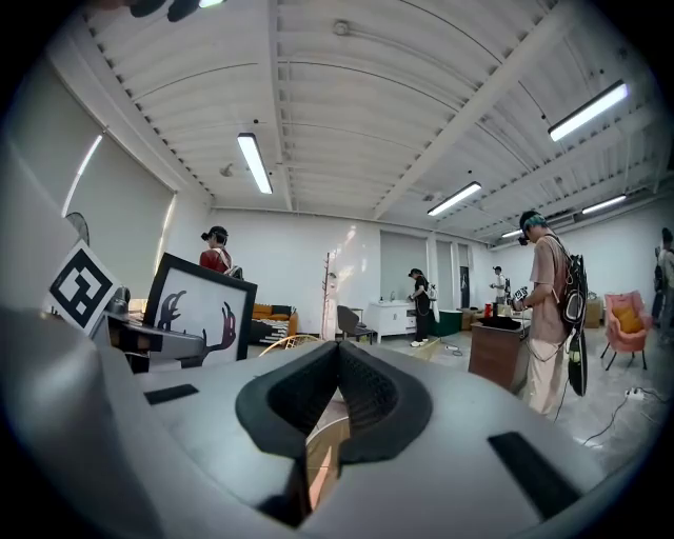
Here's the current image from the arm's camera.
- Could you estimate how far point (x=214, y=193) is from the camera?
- about 305 centimeters
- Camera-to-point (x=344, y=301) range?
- about 357 centimeters
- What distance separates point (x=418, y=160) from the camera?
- about 196 centimeters
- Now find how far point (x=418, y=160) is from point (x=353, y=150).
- about 97 centimeters
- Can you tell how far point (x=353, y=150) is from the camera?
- about 199 centimeters
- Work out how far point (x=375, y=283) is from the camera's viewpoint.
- about 374 centimeters
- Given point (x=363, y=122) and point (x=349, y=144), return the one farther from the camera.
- point (x=349, y=144)
